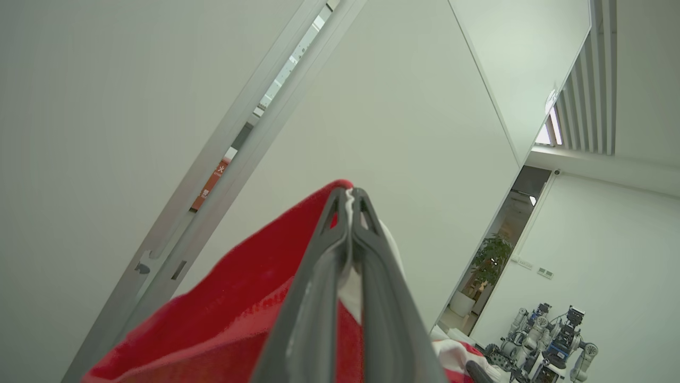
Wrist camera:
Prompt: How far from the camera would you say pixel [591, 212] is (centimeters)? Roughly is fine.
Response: 303 centimeters

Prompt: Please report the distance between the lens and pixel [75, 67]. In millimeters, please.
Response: 276 millimeters

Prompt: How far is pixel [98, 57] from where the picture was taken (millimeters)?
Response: 284 millimeters

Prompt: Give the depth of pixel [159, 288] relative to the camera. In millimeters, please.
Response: 395 millimeters

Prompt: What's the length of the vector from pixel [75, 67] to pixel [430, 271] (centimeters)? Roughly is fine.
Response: 92 centimeters

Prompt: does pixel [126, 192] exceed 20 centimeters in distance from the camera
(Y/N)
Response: Y

